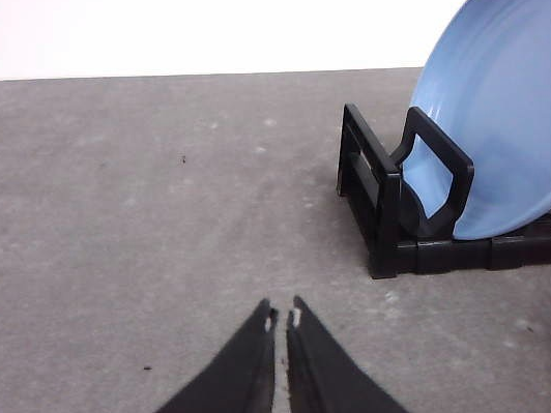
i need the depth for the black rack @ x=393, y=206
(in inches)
about 11.3 inches

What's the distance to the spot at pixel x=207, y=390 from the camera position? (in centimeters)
about 8.1 centimeters

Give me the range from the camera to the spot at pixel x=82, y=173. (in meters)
about 0.442 meters

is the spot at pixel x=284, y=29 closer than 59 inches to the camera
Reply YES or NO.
YES

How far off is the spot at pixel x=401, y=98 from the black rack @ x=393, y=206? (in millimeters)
about 367 millimeters

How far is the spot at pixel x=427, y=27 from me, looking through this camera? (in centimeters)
about 70.0 centimeters

